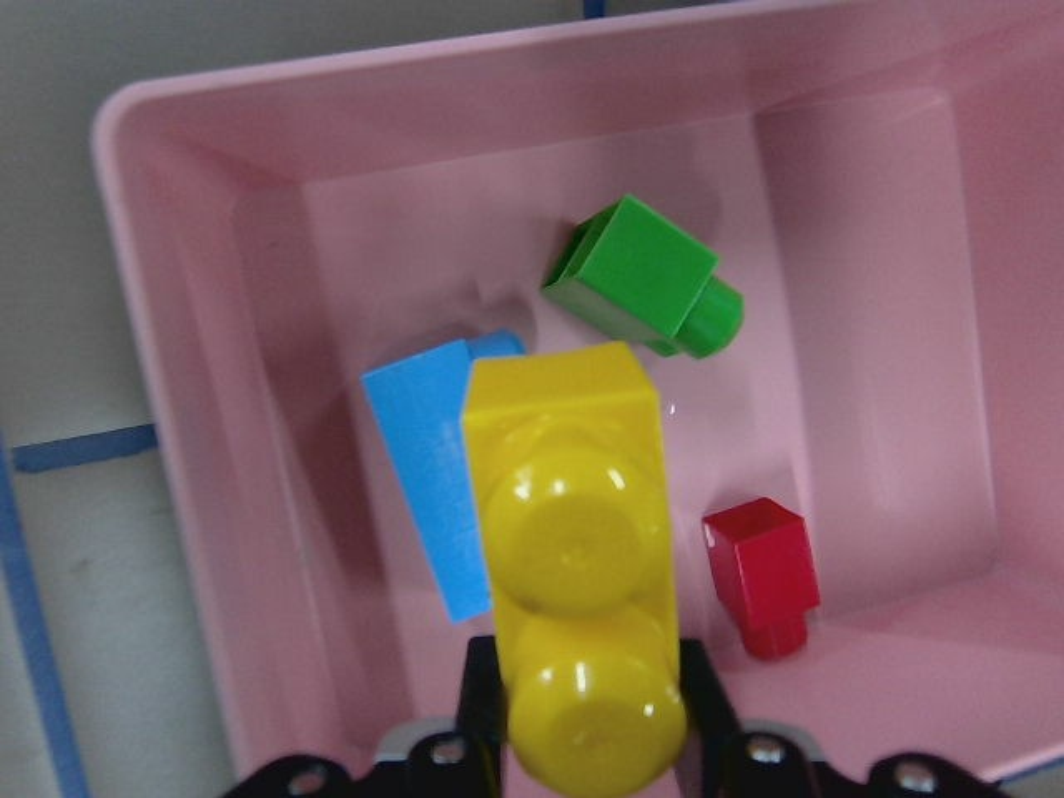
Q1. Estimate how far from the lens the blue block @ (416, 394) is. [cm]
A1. 26.9cm.

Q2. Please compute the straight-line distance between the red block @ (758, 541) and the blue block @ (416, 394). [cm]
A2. 14.5cm.

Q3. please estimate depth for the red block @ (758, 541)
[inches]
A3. 11.9in.

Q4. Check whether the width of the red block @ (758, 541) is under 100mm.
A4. Yes.

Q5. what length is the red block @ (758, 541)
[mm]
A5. 63mm.

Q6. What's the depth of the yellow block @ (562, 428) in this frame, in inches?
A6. 5.3in.

